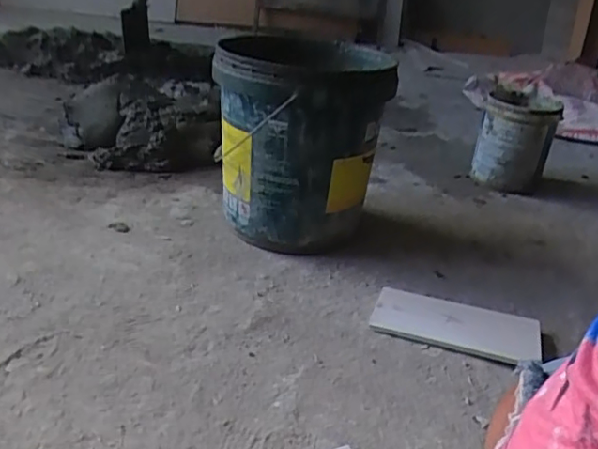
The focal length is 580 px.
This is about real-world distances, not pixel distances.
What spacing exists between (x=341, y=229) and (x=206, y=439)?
44.7 cm

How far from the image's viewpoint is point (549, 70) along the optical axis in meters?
1.922

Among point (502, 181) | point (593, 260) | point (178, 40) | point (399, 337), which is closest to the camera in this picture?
point (399, 337)

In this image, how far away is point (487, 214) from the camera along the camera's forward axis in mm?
1207

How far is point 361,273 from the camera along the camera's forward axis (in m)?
0.953

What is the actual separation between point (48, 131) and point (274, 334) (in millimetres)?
828

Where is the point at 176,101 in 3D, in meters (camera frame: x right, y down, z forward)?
(-0.283, -0.284, 1.336)

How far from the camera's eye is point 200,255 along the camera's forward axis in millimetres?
949

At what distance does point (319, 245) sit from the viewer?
3.197 feet

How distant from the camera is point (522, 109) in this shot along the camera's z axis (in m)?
1.238

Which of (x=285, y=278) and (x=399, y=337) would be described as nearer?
(x=399, y=337)

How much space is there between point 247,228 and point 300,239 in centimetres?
9.5

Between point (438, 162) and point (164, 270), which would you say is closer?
point (164, 270)

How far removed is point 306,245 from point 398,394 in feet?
1.036

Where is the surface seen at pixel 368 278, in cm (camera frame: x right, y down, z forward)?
(11.3, 8.8, 94.1)

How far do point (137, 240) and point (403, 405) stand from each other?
513 millimetres

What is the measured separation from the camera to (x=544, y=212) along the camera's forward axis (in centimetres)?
124.6

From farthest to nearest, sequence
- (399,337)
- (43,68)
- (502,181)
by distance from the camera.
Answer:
(43,68)
(502,181)
(399,337)

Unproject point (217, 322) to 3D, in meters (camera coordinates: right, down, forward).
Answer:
(-0.115, 0.138, 0.813)

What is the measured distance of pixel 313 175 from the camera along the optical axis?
0.894 meters

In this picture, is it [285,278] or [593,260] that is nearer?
[285,278]

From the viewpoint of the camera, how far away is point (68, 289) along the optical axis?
0.842 meters

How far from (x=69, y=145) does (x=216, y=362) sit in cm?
76.1
